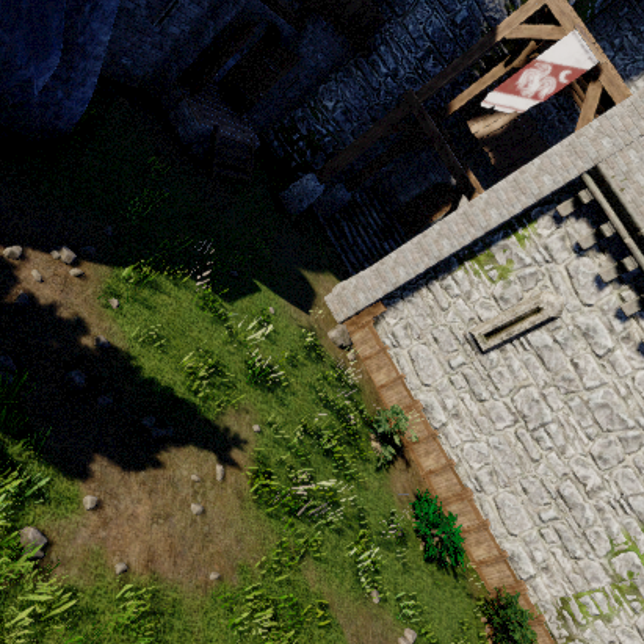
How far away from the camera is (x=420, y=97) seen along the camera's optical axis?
1512cm

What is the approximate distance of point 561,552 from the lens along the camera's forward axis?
47.9ft

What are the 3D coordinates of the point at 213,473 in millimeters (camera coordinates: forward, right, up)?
(9153, -1988, -2774)

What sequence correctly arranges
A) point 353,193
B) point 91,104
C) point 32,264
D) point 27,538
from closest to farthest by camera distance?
point 27,538 → point 32,264 → point 91,104 → point 353,193

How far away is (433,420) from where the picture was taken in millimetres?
15710

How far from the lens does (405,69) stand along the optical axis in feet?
56.2

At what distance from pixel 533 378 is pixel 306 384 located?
6.52 m

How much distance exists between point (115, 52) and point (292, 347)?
8.46m

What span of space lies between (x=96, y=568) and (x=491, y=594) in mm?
12848

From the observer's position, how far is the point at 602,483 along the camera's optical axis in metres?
13.9

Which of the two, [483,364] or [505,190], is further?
[483,364]

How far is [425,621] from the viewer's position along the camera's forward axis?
12.2m

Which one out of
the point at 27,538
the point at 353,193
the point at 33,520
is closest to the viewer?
the point at 27,538

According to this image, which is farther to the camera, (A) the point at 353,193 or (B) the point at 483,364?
(A) the point at 353,193

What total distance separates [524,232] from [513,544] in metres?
9.15

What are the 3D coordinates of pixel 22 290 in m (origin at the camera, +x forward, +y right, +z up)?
(7.73, -4.70, 0.49)

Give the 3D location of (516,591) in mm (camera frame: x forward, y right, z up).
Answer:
(14283, 5409, -7525)

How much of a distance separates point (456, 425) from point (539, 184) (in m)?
7.27

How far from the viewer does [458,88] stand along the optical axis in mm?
17663

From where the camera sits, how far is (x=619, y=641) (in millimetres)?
14223

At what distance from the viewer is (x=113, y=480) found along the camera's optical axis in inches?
298

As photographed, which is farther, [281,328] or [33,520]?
[281,328]

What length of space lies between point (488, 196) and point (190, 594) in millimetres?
11675
